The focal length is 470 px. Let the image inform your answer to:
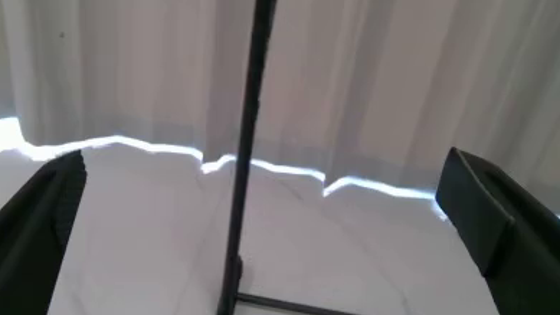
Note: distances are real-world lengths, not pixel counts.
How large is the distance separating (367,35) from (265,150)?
0.502m

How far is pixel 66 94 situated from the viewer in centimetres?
156.4

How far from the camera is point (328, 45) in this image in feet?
4.916

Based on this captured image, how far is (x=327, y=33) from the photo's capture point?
1.479 meters

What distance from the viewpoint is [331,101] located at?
1561 millimetres

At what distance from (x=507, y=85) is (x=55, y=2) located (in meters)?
1.403

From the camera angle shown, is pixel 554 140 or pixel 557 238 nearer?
pixel 557 238

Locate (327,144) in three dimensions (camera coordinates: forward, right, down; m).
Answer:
(1.607, 0.154, -0.041)

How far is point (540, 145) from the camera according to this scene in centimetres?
156.5

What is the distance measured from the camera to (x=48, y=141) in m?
1.547

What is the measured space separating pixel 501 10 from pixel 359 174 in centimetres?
64.8

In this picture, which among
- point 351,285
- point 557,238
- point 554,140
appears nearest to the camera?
point 557,238

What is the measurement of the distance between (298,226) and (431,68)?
0.645 metres

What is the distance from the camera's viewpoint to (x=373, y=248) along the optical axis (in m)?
1.328

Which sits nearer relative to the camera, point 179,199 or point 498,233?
point 498,233

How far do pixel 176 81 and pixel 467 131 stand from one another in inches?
37.72

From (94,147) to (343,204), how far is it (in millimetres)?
855

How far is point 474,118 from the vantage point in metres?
1.547

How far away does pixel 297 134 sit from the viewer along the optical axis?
164.9 cm

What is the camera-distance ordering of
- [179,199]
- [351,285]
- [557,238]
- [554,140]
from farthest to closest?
[554,140] → [179,199] → [351,285] → [557,238]

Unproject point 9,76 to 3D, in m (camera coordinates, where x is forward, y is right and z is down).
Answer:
(1.510, -0.921, -0.277)

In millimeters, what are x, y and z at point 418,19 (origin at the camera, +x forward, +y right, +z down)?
(1453, 402, -406)

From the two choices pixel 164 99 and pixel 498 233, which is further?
pixel 164 99
